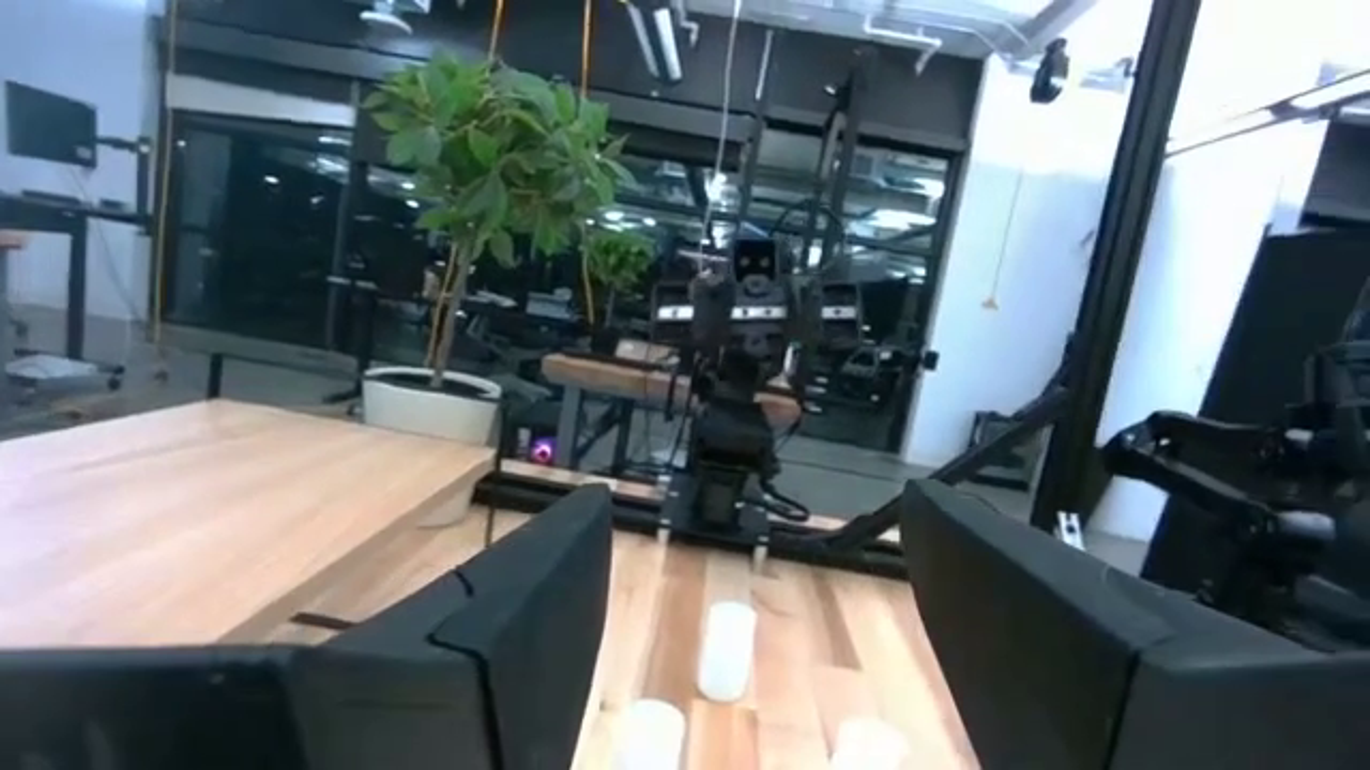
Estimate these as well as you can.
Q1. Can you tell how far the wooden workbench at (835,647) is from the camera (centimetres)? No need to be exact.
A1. approx. 58 cm

